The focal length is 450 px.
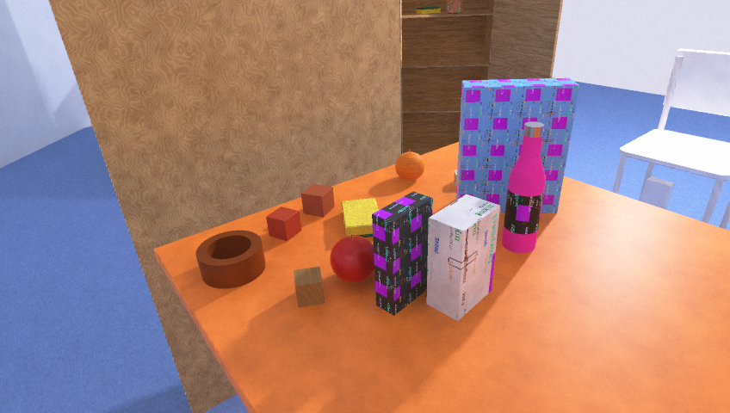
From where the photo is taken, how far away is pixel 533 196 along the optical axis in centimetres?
75.2

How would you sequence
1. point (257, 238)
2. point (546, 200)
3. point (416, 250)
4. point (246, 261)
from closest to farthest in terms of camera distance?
point (416, 250) → point (246, 261) → point (257, 238) → point (546, 200)

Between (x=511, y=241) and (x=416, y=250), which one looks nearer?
(x=416, y=250)

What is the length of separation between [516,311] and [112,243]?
7.837 feet

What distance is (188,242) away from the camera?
89.6 centimetres

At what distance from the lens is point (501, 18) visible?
88.35 inches

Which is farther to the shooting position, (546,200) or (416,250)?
(546,200)

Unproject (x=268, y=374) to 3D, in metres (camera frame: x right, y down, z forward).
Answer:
(-0.128, 0.223, 0.590)

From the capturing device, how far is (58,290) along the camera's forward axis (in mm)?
2083

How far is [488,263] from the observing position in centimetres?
67.7

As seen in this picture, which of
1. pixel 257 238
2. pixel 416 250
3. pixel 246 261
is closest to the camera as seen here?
pixel 416 250

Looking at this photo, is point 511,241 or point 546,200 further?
point 546,200

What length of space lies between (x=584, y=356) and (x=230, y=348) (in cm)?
48.4

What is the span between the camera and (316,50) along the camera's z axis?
4.084ft

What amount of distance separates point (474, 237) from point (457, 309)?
0.372 ft

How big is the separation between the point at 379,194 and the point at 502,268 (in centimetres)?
36.5

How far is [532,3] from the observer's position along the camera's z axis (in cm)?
204.2

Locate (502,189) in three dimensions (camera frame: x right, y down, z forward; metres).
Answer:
(0.282, -0.034, 0.916)

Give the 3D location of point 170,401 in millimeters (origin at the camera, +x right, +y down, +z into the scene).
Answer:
(-658, 658, 1505)

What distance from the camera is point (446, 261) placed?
2.070 ft

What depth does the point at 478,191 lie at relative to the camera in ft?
3.032

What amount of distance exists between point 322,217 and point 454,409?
52.1 cm

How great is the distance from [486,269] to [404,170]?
0.439 m
